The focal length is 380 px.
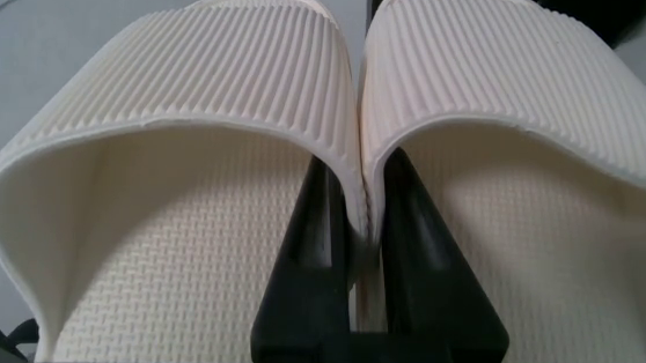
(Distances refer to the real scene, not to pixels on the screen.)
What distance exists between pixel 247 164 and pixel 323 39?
5.2cm

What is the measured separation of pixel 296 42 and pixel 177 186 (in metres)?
0.064

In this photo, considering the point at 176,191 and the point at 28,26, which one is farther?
the point at 28,26

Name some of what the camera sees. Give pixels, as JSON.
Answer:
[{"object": "cream slippers", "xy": [229, 148]}]

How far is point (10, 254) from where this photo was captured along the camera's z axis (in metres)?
0.103

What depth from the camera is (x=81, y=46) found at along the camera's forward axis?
0.993 metres

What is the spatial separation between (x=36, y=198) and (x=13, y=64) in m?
1.194

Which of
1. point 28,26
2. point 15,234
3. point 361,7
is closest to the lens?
point 15,234

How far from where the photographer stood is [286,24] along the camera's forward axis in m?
0.139

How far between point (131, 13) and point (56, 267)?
109.9cm

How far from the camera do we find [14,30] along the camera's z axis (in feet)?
3.417

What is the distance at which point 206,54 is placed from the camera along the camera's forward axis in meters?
0.118

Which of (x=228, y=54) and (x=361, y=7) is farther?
(x=361, y=7)

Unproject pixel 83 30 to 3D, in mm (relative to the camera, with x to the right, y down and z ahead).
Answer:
(-634, -402, 1010)

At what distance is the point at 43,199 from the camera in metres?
0.111

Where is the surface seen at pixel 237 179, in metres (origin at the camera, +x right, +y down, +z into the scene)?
(-0.030, -0.001, 0.136)

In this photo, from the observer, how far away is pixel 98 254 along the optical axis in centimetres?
12.3

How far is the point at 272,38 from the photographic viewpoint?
12.8 cm
